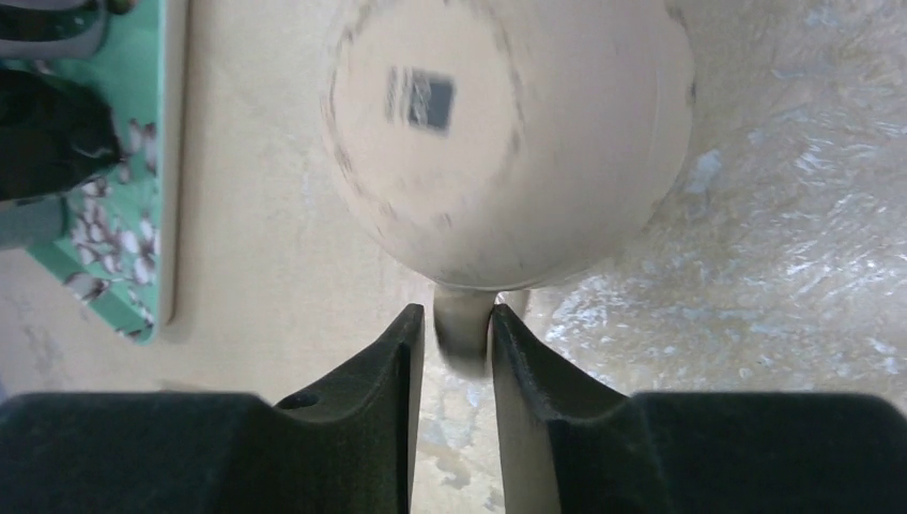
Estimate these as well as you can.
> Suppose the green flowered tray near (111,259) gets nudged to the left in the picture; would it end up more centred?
No.
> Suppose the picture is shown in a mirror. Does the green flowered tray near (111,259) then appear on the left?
No.
